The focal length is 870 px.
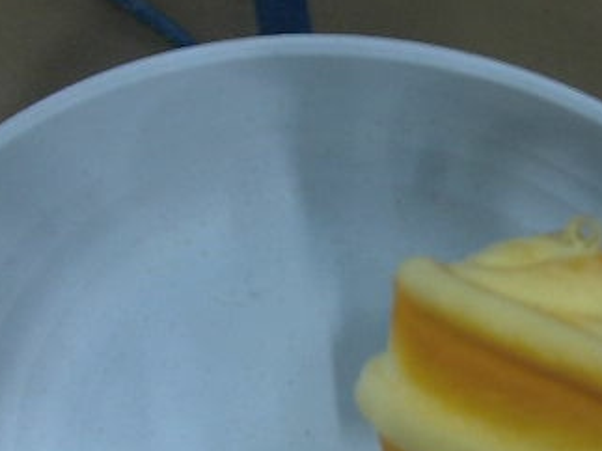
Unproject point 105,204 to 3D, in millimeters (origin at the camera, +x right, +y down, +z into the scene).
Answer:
(-36, -4, 168)

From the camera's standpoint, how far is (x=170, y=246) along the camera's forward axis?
0.570 feet

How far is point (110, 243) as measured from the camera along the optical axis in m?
0.173

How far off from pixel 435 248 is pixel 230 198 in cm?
4.0

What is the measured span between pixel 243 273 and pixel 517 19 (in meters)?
0.071

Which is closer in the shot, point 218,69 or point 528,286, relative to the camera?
point 528,286

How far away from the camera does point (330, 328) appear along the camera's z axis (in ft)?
0.563

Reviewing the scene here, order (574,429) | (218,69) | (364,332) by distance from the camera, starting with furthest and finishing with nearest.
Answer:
(364,332) > (218,69) > (574,429)

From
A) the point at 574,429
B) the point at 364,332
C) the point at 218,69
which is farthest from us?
the point at 364,332

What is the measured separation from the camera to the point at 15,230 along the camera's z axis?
16.5cm

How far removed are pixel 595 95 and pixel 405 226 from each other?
0.141ft

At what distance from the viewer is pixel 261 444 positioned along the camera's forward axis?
0.594 ft

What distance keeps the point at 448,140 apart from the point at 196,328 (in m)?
0.063

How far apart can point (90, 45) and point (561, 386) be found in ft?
0.357

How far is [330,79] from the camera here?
15.3 cm

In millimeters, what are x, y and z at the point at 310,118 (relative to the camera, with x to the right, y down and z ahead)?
(2, -19, 158)

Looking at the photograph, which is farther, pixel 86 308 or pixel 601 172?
pixel 86 308

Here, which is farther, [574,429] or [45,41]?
[45,41]

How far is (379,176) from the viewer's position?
0.534 ft

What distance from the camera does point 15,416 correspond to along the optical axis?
18.4 centimetres

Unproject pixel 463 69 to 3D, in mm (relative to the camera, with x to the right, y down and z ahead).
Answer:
(29, -28, 151)

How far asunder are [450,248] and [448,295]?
0.043 meters

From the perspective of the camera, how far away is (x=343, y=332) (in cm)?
17.1
